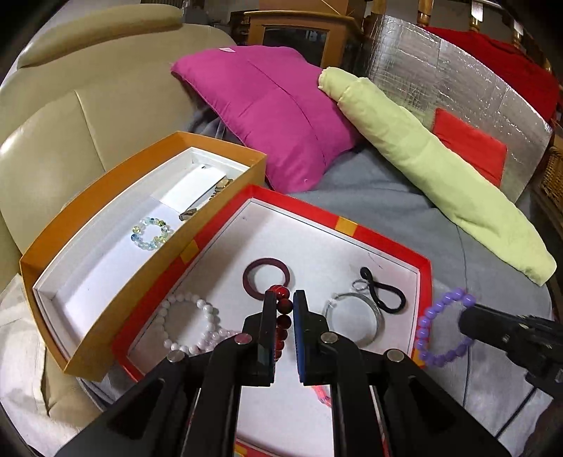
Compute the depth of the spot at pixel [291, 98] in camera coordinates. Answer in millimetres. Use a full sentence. From where the picture was taken, the spot at pixel [291, 98] is about 321 millimetres away.
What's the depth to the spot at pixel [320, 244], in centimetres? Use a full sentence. Seen from the camera, the spot at pixel [320, 244] lies at a depth of 26 centimetres.
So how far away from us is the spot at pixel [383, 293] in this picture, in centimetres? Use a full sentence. Measured from the camera, the spot at pixel [383, 293] is 22 centimetres away.
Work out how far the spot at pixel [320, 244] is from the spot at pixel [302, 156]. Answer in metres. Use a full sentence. Measured in 3D, the distance from the spot at pixel [320, 244] to the spot at pixel [302, 156] is 0.16 metres.
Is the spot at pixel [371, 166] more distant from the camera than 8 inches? Yes
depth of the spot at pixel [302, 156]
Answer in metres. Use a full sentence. The spot at pixel [302, 156] sits 0.33 metres from the camera.
